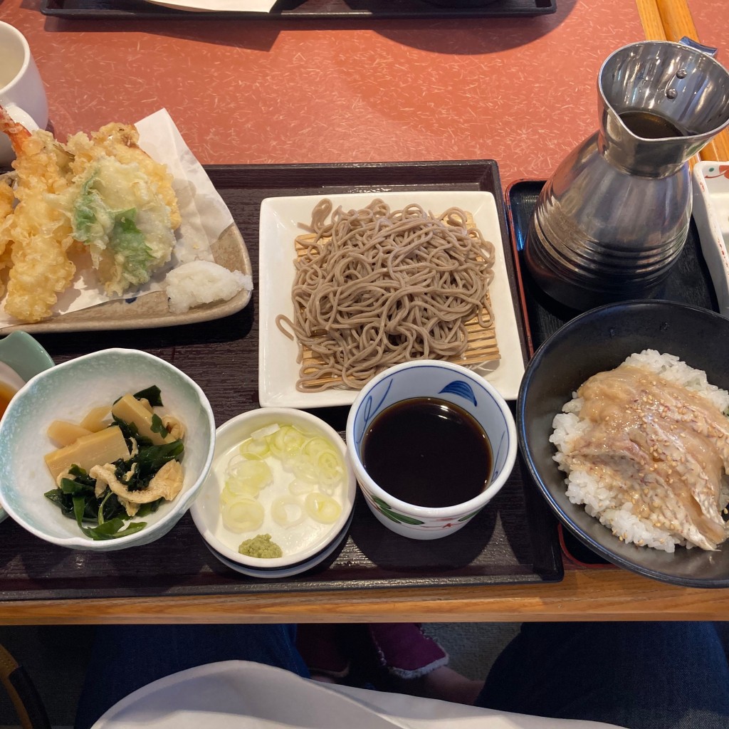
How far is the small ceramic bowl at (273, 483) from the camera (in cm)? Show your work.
Opposite edges: (272, 408), (272, 578)
Actual size ≈ 9.0 cm
Size in pixels = 578 - 408 = 170 px
Focal length ≈ 810 px
Distance = focal length × actual size / size in pixels = 810 × 9.0 / 170 = 42.9 cm
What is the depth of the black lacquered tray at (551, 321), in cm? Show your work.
Opposite edges: (541, 179), (604, 563)
Actual size ≈ 24.7 cm
Size in pixels = √((604 - 541)² + (563 - 179)²) = 389 px
Distance = focal length × actual size / size in pixels = 810 × 24.7 / 389 = 51.4 cm
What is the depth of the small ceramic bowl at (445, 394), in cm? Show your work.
Opposite edges: (430, 360), (430, 539)
Actual size ≈ 9.3 cm
Size in pixels = 539 - 360 = 179 px
Distance = focal length × actual size / size in pixels = 810 × 9.3 / 179 = 42.1 cm
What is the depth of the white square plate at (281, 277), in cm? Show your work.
Opposite edges: (259, 302), (513, 302)
Actual size ≈ 15.7 cm
Size in pixels = 513 - 259 = 254 px
Distance = focal length × actual size / size in pixels = 810 × 15.7 / 254 = 50.1 cm
